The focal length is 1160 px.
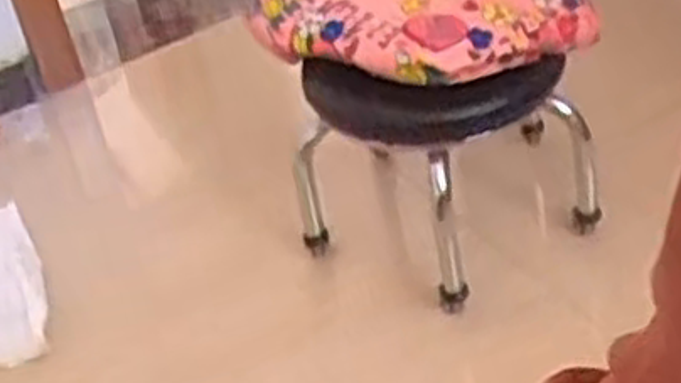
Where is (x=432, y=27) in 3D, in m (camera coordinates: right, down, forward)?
(0.099, -0.175, 1.233)

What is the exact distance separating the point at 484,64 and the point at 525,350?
0.368m

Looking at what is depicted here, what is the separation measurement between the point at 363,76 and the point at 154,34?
108.7 cm

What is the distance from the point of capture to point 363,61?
1291mm

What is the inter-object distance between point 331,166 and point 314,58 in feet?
0.754

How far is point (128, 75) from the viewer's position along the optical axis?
6.942 ft

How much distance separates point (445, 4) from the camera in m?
1.278

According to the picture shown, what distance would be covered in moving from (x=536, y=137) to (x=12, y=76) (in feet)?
3.324

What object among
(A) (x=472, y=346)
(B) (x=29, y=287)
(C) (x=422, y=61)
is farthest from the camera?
(B) (x=29, y=287)

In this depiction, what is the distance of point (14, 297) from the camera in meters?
1.559

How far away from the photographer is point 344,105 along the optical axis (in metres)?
1.331

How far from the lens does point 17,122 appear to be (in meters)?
2.049

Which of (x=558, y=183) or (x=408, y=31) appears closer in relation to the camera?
(x=408, y=31)

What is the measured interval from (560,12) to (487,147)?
27.0 cm

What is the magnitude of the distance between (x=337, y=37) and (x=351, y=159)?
11.56 inches

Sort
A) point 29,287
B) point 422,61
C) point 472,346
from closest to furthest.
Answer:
1. point 422,61
2. point 472,346
3. point 29,287

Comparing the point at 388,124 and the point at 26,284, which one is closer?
the point at 388,124

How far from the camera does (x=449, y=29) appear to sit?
124.6 centimetres

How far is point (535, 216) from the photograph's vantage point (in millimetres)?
1516

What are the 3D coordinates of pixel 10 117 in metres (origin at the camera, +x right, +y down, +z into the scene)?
(-0.561, -0.129, 2.033)

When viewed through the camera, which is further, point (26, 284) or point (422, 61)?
point (26, 284)

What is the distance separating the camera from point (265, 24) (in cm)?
140.0

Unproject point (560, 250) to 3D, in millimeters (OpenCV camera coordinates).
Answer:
(279, 75, 1461)
